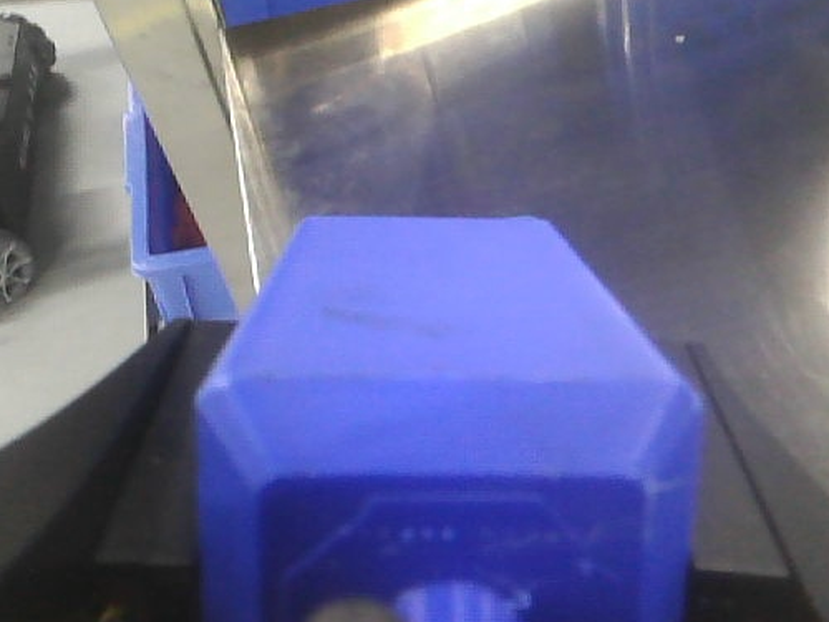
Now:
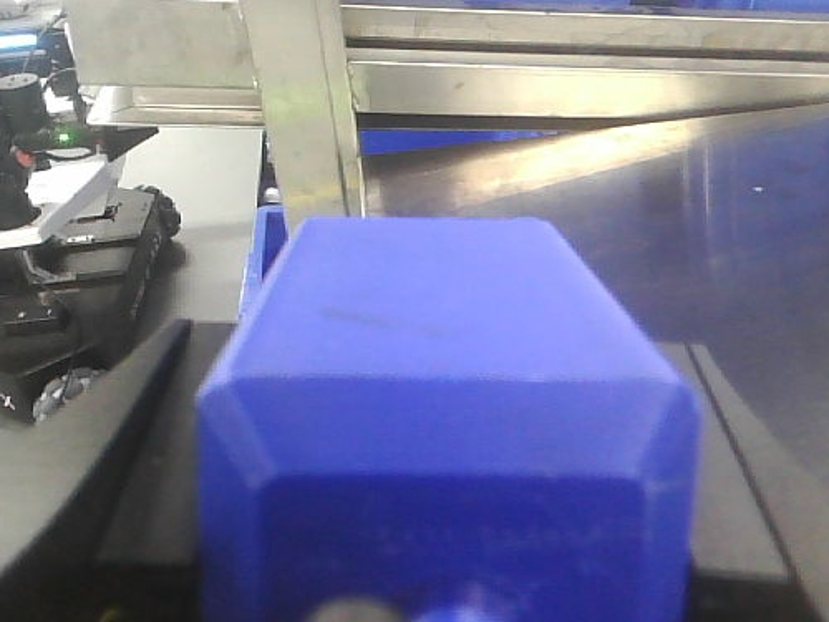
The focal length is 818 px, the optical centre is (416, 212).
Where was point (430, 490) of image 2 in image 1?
moved
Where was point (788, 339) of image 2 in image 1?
[714, 239]
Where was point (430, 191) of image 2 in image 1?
[313, 69]
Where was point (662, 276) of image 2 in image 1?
[576, 168]
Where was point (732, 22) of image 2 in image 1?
out of view
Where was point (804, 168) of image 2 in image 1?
[730, 4]
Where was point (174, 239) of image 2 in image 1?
[53, 70]
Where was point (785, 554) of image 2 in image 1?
on the gripper
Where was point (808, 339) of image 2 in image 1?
[735, 236]
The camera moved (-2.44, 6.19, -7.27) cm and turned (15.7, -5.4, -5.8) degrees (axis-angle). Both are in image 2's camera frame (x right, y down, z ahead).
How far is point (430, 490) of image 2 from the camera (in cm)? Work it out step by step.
In image 1: it moved, so can't triangulate
Estimated depth ≈ 6.6 cm
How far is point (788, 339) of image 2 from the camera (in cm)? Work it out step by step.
In image 1: (714, 239)
Lens distortion: small
Corrected for the turn = (714, 239) rotated by (-15.7, 5.4, 5.8) degrees = (808, 515)
Disparity in y = 515 - 339 = 176 px
Pixels from centre = 515 - 212 = 303 px
Depth = (focal length · move down - pixels from centre · move ahead) / disparity = (818 · 6.19 - 303 · (-7.27)) / 176 = (5063.42 - (-2202.81)) / 176 = 7266.23 / 176 = 41.3 cm
